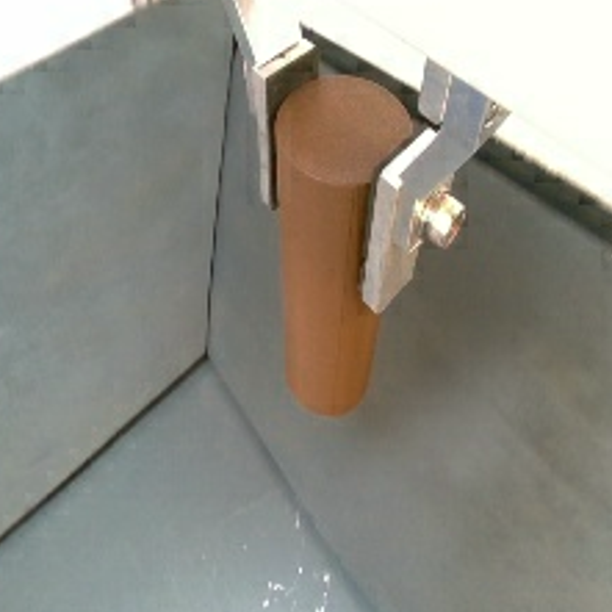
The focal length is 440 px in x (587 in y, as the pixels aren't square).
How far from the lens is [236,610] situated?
0.275 metres

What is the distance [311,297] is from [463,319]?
0.122 metres

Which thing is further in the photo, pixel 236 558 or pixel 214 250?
pixel 214 250

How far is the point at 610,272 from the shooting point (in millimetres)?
198

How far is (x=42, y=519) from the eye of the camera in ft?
1.036

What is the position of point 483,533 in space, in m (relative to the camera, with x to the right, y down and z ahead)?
(0.094, 0.090, 0.226)

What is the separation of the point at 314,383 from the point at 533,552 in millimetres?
132

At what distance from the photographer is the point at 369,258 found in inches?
5.20

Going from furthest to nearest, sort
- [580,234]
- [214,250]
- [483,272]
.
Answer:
[214,250]
[483,272]
[580,234]

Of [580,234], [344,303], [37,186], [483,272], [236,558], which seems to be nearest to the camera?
[344,303]

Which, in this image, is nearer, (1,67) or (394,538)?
(394,538)

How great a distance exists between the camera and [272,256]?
0.327 metres

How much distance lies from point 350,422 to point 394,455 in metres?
0.033

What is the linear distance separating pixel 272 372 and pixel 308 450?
52 mm

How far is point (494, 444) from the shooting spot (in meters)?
0.225

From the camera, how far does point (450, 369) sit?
242 millimetres

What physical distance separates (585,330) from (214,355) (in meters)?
0.264

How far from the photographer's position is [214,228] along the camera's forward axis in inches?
14.59

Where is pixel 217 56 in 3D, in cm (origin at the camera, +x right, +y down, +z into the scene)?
(-7.5, -15.9, 37.1)

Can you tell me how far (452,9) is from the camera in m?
0.072

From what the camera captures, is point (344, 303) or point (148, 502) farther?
point (148, 502)

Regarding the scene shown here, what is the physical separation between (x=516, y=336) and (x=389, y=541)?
116mm

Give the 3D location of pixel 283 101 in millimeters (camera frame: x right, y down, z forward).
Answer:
(-7, -49, 140)
